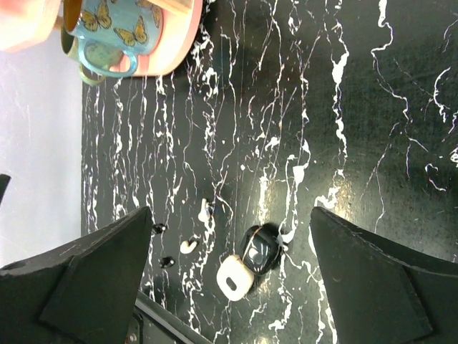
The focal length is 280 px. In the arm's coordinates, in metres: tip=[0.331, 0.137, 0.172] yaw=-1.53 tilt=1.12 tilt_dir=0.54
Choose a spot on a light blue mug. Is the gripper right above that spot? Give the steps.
Light blue mug: pixel (127, 25)
Spot straight below the gripper: (349, 200)
Gap right in the image ≈ -0.261 m
Gap up in the image ≈ 0.239 m
Image right, in the arm's axes = (cos(yaw), sin(yaw)) = (cos(-1.53), sin(-1.53)) = (0.041, -0.999)
Image up, in the arm's axes = (-sin(yaw), cos(yaw)) = (0.999, 0.041)
Move = gap right · image right + gap up · image up = -0.261 · (0.041, -0.999) + 0.239 · (0.999, 0.041) = (0.228, 0.271) m
Target = tip + move = (0.331, 0.137) + (0.228, 0.271) = (0.559, 0.408) m
Distance to move = √(0.228² + 0.271²) = 0.354 m
Lined up (within 0.02 m)? 0.354 ≥ 0.02, so no
